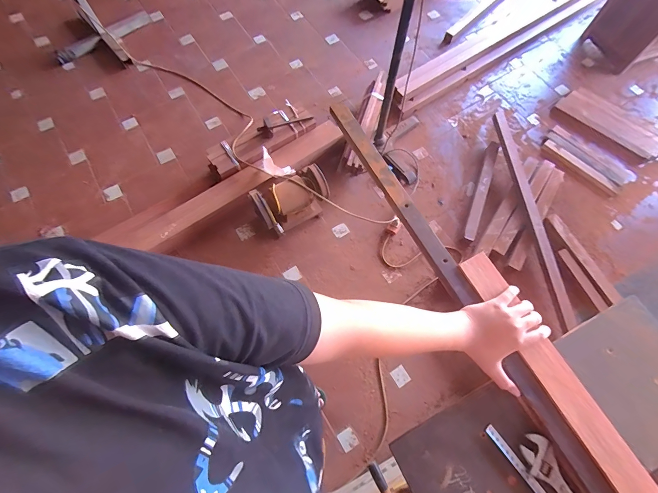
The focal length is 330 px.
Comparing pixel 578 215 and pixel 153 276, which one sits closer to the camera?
pixel 153 276

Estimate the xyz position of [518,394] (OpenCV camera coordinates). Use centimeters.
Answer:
(28.9, 22.5, 49.5)

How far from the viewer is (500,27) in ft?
7.146

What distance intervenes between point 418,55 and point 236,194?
1.441m

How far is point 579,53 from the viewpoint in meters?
2.109

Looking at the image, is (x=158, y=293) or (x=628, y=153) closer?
(x=158, y=293)

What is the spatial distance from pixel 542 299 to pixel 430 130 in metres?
1.033

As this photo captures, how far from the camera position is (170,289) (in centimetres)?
21.9

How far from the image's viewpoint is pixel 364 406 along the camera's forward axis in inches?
49.99

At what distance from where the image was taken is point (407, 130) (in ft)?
5.801

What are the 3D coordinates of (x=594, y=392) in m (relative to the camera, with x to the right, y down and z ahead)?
(0.436, 0.240, 0.534)

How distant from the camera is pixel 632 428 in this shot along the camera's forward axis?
0.506 metres

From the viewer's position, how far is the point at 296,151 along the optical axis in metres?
1.563

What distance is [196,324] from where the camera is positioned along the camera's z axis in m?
0.227

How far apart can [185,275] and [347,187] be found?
1.449m

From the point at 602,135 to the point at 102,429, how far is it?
2423 millimetres

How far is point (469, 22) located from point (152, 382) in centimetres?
277.2

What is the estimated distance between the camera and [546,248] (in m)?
1.429

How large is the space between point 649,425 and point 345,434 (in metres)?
0.949

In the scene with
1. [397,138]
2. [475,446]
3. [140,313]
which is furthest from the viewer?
[397,138]

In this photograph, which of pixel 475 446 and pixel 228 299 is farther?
pixel 475 446

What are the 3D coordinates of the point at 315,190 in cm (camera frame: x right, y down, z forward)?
(-5.8, -24.3, 141.2)

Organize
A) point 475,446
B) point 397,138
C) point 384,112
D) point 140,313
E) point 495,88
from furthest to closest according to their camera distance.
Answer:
point 495,88 → point 397,138 → point 384,112 → point 475,446 → point 140,313
